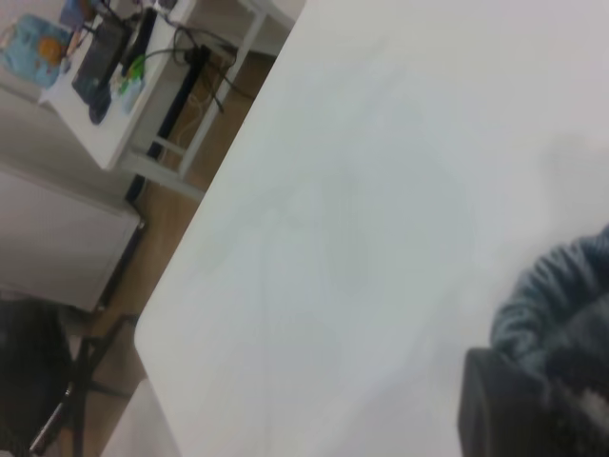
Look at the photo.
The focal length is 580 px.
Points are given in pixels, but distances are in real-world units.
* **dist pixel (561, 27) to pixel (448, 201):** 0.132 m.
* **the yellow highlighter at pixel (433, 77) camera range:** Can't see any yellow highlighter.
* **wooden floor pixel:** (176, 214)
* **depth difference (pixel (96, 291) farther than pixel (550, 96)):** 2.656 m.
